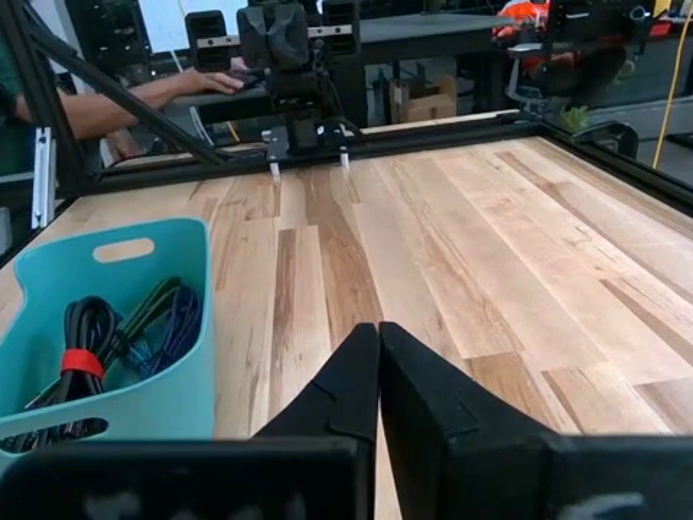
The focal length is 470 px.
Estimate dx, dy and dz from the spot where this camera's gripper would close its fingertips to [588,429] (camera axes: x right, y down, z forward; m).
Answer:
(0.127, 0.077, 0.152)

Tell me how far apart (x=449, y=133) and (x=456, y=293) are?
43.0 centimetres

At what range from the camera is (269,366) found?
330 mm

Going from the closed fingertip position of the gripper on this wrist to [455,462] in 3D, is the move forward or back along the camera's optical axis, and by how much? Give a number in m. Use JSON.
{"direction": "back", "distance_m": 0.054}

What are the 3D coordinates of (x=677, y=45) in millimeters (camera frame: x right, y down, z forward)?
(1655, -1073, 2335)

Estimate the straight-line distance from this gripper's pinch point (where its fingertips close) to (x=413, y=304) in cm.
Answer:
27.2

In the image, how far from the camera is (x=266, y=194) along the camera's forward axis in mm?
627

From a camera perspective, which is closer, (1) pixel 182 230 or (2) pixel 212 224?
(1) pixel 182 230

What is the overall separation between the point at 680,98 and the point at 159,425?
167.45 inches

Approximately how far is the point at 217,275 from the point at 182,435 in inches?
8.93

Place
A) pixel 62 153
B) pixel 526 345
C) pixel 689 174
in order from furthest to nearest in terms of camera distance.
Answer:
pixel 689 174, pixel 62 153, pixel 526 345

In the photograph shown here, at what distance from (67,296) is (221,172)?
14.82 inches

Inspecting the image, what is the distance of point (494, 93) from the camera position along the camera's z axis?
2679mm

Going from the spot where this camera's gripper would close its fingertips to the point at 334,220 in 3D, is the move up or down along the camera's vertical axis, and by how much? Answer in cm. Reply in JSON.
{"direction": "up", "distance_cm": 6.4}

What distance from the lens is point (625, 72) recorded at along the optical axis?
9.678 feet

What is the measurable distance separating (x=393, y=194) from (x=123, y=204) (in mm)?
380

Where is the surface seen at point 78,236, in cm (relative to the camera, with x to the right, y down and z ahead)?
(-21.2, -1.9, 36.3)

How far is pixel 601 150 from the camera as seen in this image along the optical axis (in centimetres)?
60.2

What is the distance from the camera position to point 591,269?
0.396 metres

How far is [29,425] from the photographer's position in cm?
19.8

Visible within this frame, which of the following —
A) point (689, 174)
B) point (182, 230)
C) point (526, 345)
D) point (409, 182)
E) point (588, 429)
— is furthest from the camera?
point (689, 174)

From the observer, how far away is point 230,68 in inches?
20.84

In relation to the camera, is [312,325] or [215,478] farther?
[312,325]

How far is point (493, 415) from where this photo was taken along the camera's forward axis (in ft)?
0.206

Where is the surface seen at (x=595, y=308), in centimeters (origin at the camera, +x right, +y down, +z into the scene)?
(18.7, 3.6, 35.3)

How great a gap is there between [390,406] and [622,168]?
0.585 metres

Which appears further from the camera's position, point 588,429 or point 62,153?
point 62,153
